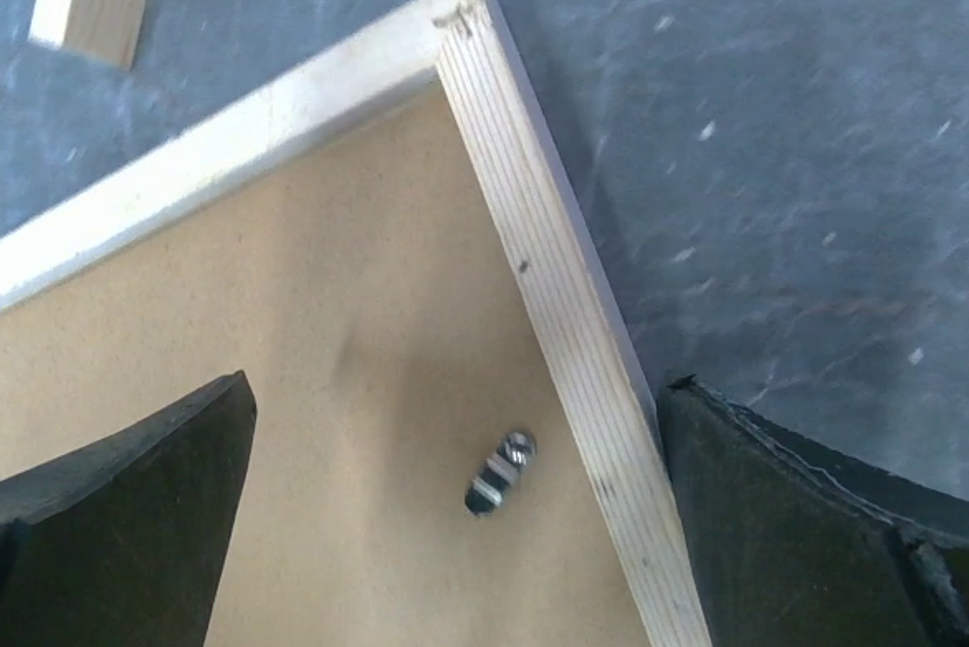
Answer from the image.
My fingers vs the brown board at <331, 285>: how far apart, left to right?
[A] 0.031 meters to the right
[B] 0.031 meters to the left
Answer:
B
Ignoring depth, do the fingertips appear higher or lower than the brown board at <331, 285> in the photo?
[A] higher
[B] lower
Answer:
B
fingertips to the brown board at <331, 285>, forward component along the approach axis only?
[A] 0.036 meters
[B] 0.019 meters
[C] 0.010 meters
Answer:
A
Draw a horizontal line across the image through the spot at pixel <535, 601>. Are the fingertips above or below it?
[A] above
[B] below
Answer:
A
